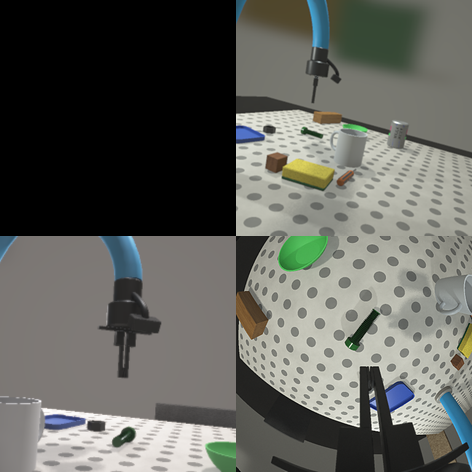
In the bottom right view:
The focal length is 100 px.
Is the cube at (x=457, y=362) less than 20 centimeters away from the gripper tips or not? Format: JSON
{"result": false}

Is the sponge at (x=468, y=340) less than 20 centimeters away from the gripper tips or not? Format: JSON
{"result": false}

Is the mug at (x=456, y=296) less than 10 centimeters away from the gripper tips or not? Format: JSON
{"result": false}

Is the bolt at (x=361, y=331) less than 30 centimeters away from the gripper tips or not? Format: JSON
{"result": true}

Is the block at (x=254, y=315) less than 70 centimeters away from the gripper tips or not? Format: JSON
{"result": true}

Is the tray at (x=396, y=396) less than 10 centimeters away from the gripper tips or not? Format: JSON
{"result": false}

